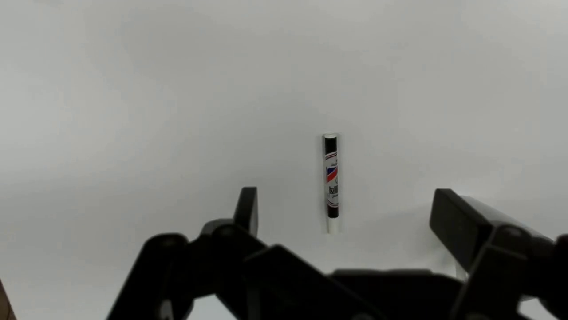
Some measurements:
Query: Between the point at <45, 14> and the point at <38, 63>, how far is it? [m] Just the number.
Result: 0.056
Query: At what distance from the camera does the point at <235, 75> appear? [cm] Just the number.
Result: 40.4
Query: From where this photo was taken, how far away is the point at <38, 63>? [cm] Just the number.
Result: 38.8
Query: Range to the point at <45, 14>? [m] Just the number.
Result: 0.374
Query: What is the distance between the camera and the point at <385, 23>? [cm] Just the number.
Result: 39.7
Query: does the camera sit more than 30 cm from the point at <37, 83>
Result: Yes.
